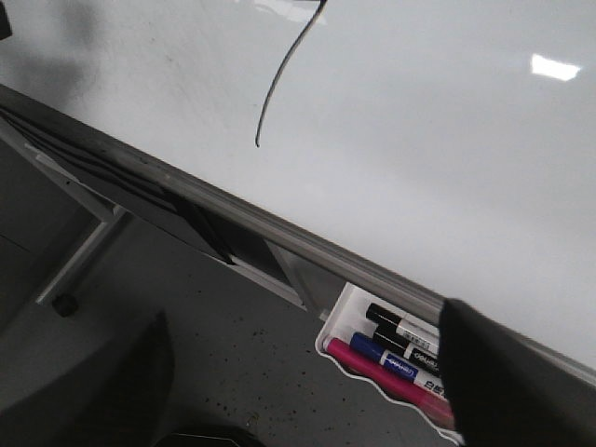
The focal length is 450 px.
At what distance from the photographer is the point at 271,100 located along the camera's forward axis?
0.284 m

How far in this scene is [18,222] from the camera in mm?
1185

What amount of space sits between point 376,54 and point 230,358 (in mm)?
1035

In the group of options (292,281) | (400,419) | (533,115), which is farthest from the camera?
(400,419)

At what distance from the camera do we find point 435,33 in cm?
22.1

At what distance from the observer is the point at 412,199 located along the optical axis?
0.834ft

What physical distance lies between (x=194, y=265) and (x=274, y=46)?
1100 mm

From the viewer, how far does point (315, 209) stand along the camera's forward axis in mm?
293

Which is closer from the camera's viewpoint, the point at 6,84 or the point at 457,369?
the point at 457,369

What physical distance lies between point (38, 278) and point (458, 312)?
146.9 cm

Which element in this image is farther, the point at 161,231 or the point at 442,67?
the point at 161,231

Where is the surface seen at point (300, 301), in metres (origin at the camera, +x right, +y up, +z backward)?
(-0.002, -0.136, -0.709)

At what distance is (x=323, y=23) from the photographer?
251mm

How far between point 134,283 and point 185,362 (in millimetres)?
296

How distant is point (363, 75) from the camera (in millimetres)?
247

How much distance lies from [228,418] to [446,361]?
1.087 m

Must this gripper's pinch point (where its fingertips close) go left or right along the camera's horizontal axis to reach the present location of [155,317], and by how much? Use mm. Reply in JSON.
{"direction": "left", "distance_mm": 34}

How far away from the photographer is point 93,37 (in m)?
0.352

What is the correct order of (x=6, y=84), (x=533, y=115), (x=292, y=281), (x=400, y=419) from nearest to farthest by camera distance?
(x=533, y=115) → (x=6, y=84) → (x=292, y=281) → (x=400, y=419)

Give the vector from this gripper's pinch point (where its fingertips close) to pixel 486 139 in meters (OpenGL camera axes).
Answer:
(0.089, 0.068, -0.106)

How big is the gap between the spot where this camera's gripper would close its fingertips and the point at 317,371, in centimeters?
103.0

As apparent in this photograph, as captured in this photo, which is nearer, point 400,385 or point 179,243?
point 400,385

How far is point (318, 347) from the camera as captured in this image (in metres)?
0.414

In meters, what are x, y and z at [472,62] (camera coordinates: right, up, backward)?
(0.081, 0.071, -0.217)

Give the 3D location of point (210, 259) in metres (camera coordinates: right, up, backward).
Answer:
(-0.260, -0.130, -1.303)

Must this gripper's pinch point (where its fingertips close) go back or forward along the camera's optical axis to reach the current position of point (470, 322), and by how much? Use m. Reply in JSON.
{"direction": "back", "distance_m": 0.020}

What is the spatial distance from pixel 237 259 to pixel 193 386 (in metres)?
0.560
